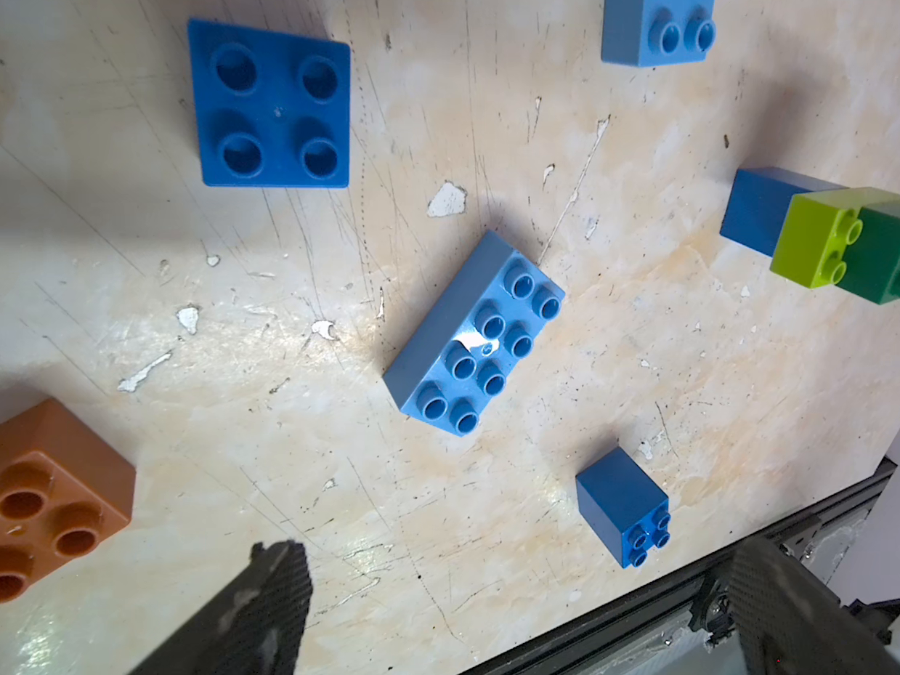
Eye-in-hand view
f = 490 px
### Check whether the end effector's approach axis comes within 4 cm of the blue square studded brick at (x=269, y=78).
no

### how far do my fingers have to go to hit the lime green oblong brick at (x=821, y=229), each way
11.9 cm to the right, 2.4 cm up and 11.6 cm forward

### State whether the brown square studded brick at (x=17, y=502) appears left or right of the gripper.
left

